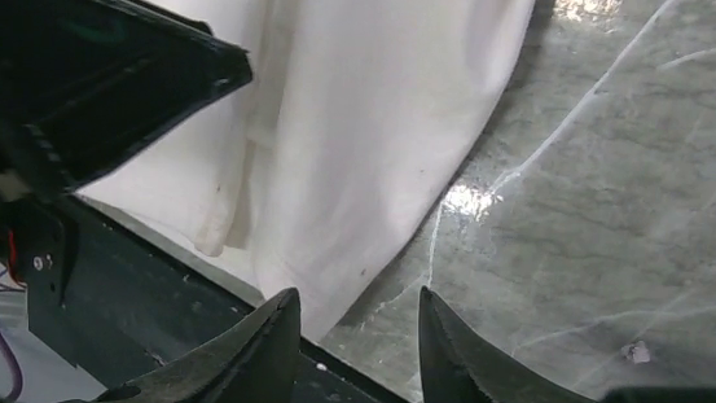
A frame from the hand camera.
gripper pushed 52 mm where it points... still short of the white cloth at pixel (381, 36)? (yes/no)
yes

